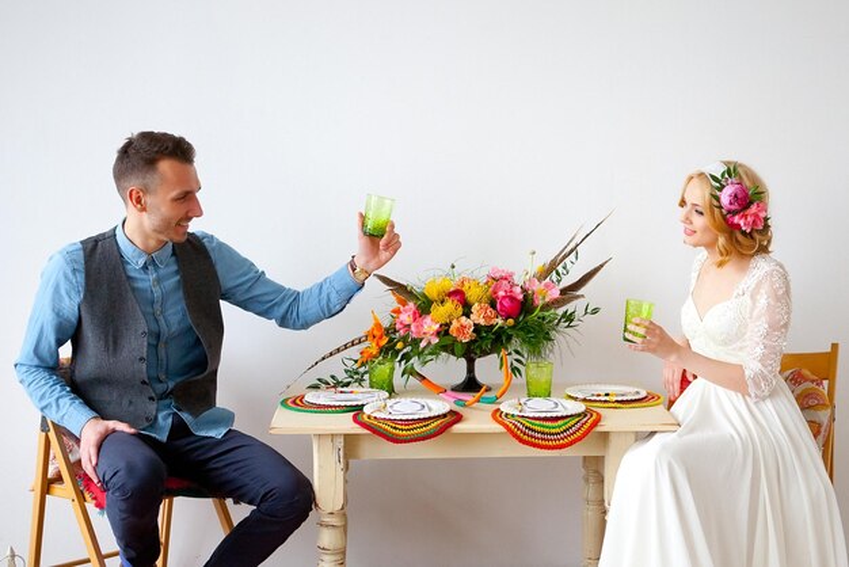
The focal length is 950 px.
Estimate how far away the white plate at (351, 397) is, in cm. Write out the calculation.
Edges: (303, 397), (388, 397)
True span ≈ 23.2 cm
Apparent span = 388 − 303 = 85 px
Distance from the camera = focal length × true span ÷ apparent span = 950 × 23.2 ÷ 85 = 259.3 cm
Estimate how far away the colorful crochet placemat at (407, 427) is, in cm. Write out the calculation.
Edges: (353, 421), (463, 418)
True span ≈ 27.3 cm
Apparent span = √((463 − 353)² + (421 − 418)²) = 110 px
Distance from the camera = focal length × true span ÷ apparent span = 950 × 27.3 ÷ 110 = 235.8 cm
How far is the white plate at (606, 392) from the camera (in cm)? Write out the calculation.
Edges: (565, 391), (647, 395)
True span ≈ 23.5 cm
Apparent span = √((647 − 565)² + (395 − 391)²) = 82 px
Distance from the camera = focal length × true span ÷ apparent span = 950 × 23.5 ÷ 82 = 272.3 cm
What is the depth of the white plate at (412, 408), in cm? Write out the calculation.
Edges: (363, 408), (451, 408)
True span ≈ 22.9 cm
Apparent span = 451 − 363 = 88 px
Distance from the camera = focal length × true span ÷ apparent span = 950 × 22.9 ÷ 88 = 247.2 cm
